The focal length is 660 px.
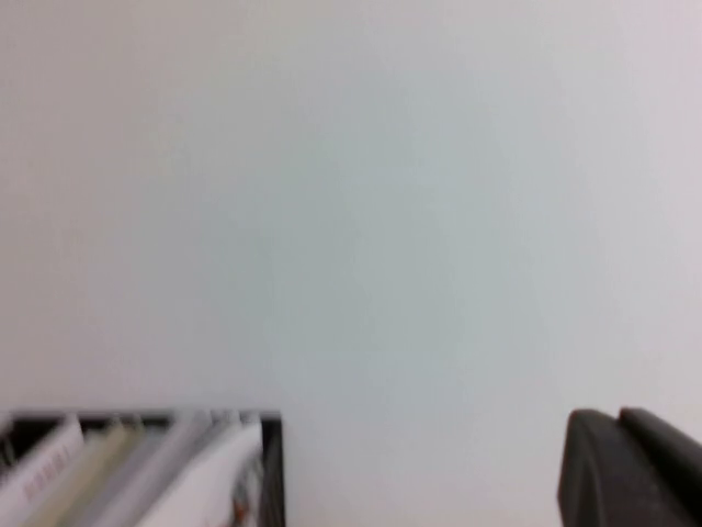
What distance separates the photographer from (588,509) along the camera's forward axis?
0.099 m

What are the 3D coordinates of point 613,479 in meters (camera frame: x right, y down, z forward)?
(0.036, 0.028, 0.089)

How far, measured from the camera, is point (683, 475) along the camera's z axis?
90 millimetres

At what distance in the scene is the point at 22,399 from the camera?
575 mm

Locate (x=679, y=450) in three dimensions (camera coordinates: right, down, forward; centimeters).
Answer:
(4.8, 2.6, 9.6)

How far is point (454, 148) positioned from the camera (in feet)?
1.606

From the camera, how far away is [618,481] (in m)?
0.088

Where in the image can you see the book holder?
[272, 473]

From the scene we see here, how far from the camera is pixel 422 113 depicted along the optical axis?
484 mm

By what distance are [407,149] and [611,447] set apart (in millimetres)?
412

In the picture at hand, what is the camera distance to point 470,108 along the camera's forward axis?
48.1 cm

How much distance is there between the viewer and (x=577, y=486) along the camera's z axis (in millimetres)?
107
